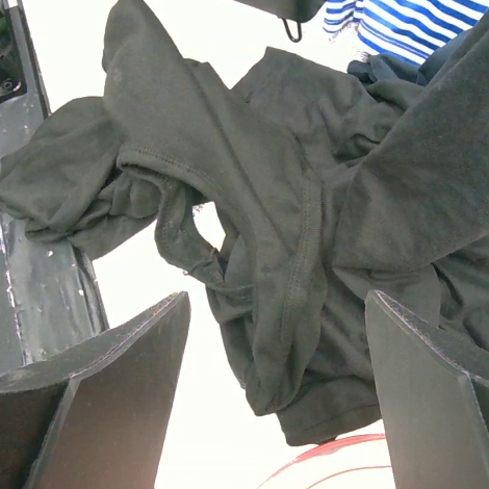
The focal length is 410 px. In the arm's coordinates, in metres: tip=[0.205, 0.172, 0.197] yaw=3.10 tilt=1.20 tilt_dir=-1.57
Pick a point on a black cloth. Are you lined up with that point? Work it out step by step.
Black cloth: pixel (461, 205)
Spot straight below the gripper: (296, 338)
Offset right in the picture ≈ 0.084 m
Offset up in the picture ≈ 0.053 m
Picture right, in the arm's axes = (cos(yaw), sin(yaw)) = (cos(3.10), sin(3.10)) = (-0.999, 0.042)
Picture up, in the arm's axes = (-sin(yaw), cos(yaw)) = (-0.042, -0.999)
Move = offset right × picture right + offset up × picture up = 0.084 × (-0.999, 0.042) + 0.053 × (-0.042, -0.999) = (-0.086, -0.049) m
New position = tip + move = (0.205, 0.172) + (-0.086, -0.049) = (0.119, 0.123) m
Length of the move = √((-0.086)² + (-0.049)²) = 0.099 m
Lined up (within 0.02 m)? 0.099 ≥ 0.02, so no
